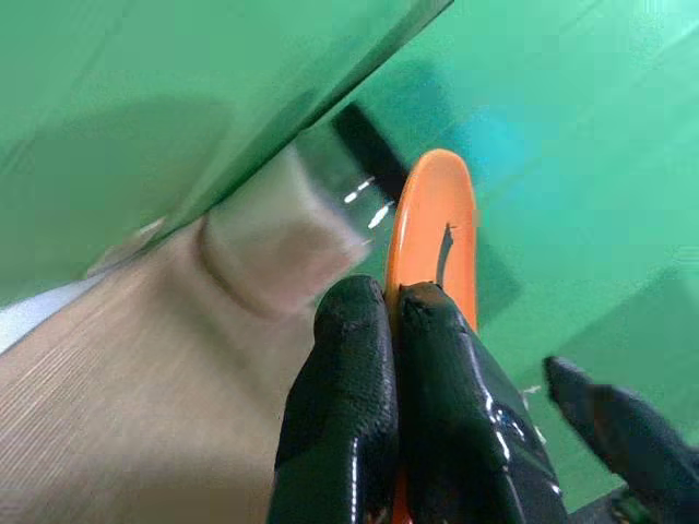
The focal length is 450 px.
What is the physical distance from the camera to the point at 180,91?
14.7cm

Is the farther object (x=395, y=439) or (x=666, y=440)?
(x=666, y=440)

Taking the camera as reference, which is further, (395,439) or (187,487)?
(187,487)

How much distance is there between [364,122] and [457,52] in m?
0.14

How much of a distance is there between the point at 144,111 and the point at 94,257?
100 millimetres

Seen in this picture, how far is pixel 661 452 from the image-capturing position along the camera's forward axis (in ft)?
0.63

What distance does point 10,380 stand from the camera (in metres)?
0.16

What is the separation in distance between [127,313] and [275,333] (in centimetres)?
13.4

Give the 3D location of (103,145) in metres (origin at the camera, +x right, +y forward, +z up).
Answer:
(-0.076, 0.135, 0.035)

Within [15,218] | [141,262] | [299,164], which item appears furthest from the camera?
[299,164]

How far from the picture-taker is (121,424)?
7.22 inches

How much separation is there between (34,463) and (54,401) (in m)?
0.02

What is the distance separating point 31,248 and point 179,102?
0.07m

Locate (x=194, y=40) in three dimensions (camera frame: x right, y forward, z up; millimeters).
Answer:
(-46, 129, 64)

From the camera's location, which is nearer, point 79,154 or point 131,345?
point 79,154

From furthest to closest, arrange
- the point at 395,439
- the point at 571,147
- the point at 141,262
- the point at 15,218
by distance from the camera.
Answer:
the point at 571,147, the point at 141,262, the point at 15,218, the point at 395,439

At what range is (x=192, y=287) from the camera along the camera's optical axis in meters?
0.28

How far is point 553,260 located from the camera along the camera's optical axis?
0.48 metres

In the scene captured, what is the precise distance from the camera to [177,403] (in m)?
0.22

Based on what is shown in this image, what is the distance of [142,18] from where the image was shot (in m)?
0.10

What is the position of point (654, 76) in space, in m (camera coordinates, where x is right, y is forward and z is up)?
(0.283, 0.417, 0.174)

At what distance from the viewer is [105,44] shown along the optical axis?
0.10 metres

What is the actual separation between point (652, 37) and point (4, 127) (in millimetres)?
496
